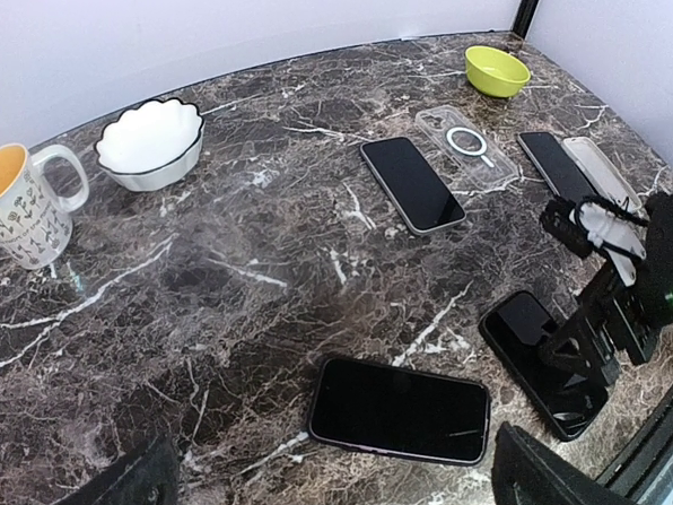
The depth of pixel (561, 151) is fifty centimetres.
Straight-line distance, pixel (561, 151) to pixel (221, 112): fifty centimetres.
distance from pixel (640, 84) to pixel (132, 401) is roughly ninety-nine centimetres
The straight-line distance between pixel (227, 155) and pixel (192, 155) is five centimetres.
